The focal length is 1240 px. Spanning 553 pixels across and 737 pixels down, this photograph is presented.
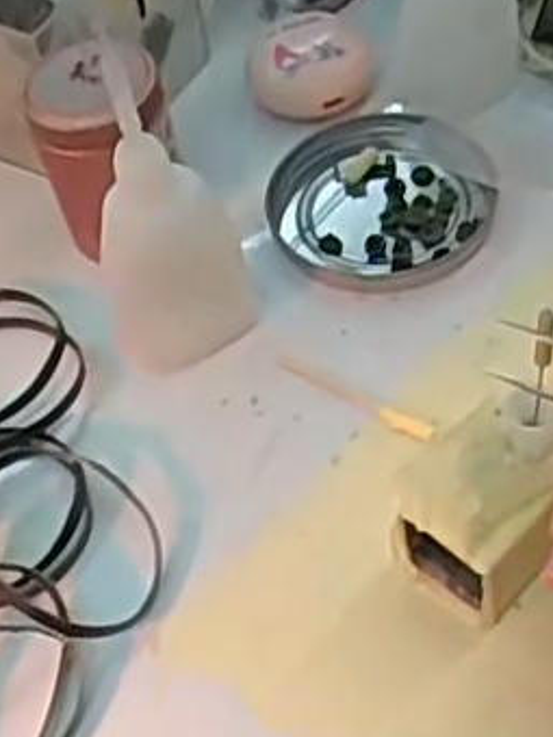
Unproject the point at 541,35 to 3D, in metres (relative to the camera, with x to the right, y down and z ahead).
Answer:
(0.104, -0.131, 0.481)

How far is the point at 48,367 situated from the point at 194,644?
0.390 feet

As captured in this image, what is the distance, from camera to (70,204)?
42.7cm

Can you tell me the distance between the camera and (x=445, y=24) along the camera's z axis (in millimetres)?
429

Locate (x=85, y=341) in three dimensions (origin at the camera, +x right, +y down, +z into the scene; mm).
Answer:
(-63, -9, 416)

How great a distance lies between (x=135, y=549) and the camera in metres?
0.37

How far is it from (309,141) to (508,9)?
86mm

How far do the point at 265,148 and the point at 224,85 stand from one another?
0.03m

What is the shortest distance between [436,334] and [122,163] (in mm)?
118

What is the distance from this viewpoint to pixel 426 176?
445 millimetres

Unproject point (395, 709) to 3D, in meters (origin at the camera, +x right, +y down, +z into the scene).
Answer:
(0.032, 0.090, 0.326)

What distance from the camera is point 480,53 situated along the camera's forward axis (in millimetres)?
443

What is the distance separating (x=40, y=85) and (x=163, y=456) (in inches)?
5.00

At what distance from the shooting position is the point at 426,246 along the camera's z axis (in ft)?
1.40

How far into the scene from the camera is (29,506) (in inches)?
15.20

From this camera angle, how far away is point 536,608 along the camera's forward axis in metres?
0.34

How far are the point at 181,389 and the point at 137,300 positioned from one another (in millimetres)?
33

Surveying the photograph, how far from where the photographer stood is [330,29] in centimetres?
47.9
